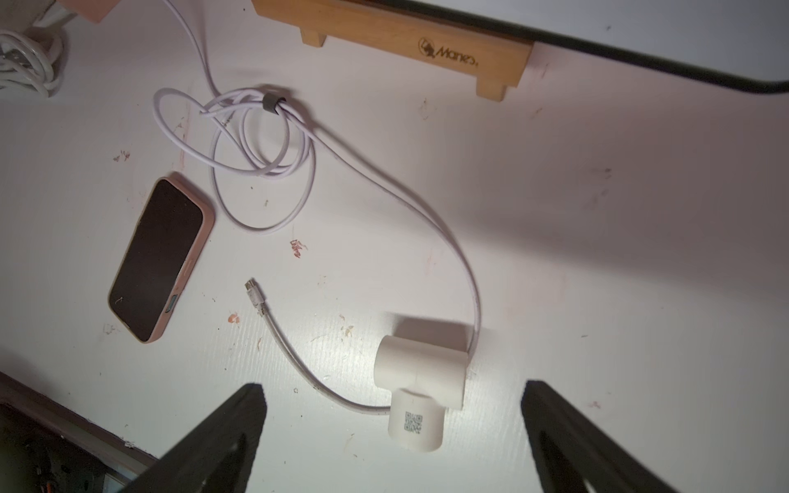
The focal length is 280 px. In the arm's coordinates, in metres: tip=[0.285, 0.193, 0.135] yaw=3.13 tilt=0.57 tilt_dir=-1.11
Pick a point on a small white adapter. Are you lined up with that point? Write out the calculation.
Small white adapter: at (420, 370)
Going straight down, the gripper lands at: (435, 318)
Gap right in the image ≈ -0.007 m
Gap up in the image ≈ -0.027 m
Image right, in the arm's axes = (cos(yaw), sin(yaw)) = (cos(3.13), sin(3.13)) = (-1.000, 0.012)
Image up, in the arm's axes = (-sin(yaw), cos(yaw)) = (-0.012, -1.000)
Move = gap right × image right + gap up × image up = -0.007 × (-1.000, 0.012) + (-0.027) × (-0.012, -1.000) = (0.007, 0.027) m
New position = tip + move = (0.285, 0.193) + (0.007, 0.027) = (0.292, 0.220) m
Length of the move = √(0.007² + 0.027²) = 0.028 m
Lined up (within 0.02 m)? 0.028 ≥ 0.02, so no
